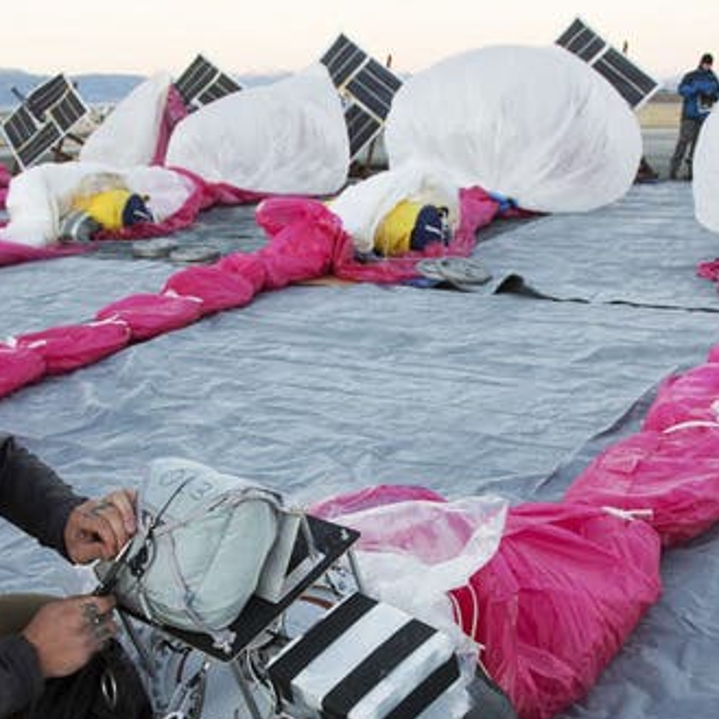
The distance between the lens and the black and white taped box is 6.1 ft.
